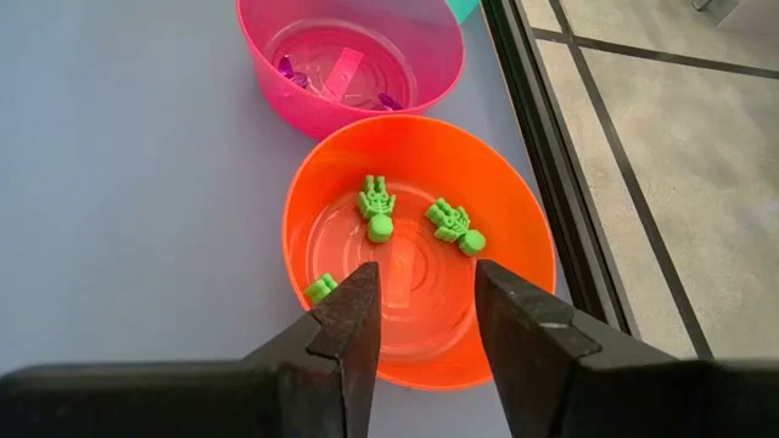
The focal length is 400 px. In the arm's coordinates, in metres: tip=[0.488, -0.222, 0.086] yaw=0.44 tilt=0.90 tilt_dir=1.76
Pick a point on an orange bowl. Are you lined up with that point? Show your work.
Orange bowl: pixel (511, 243)
Where the gripper would land if it went straight down: (355, 342)
Gap right in the image ≈ 0.069 m
Gap up in the image ≈ 0.046 m
Image right, in the arm's axes = (cos(yaw), sin(yaw)) = (cos(0.44), sin(0.44)) = (0.905, 0.426)
Image up, in the arm's axes = (-sin(yaw), cos(yaw)) = (-0.426, 0.905)
Move = gap right × image right + gap up × image up = 0.069 × (0.905, 0.426) + 0.046 × (-0.426, 0.905) = (0.043, 0.071) m
Target = tip + move = (0.488, -0.222) + (0.043, 0.071) = (0.531, -0.151) m
Distance to move = √(0.043² + 0.071²) = 0.083 m
Lined up (within 0.02 m)? 0.083 ≥ 0.02, so no
